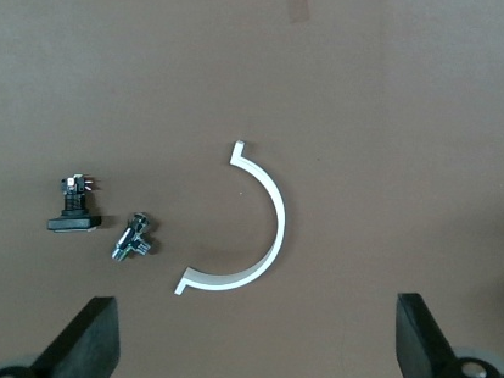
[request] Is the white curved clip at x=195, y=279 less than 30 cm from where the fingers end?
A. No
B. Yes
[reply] A. No
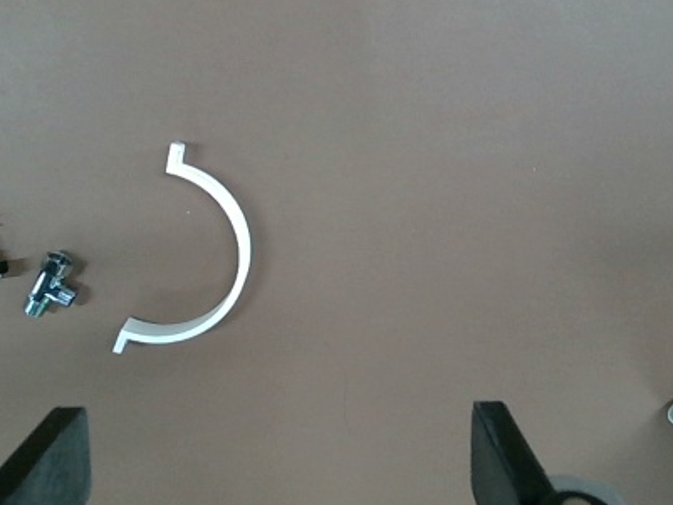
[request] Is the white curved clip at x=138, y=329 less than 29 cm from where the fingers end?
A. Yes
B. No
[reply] B. No
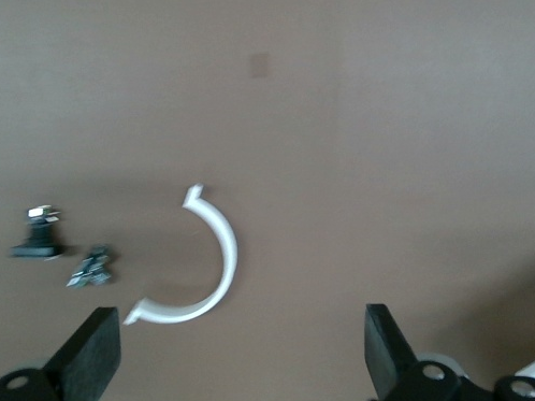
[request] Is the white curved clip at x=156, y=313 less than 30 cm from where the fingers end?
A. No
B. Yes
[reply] A. No
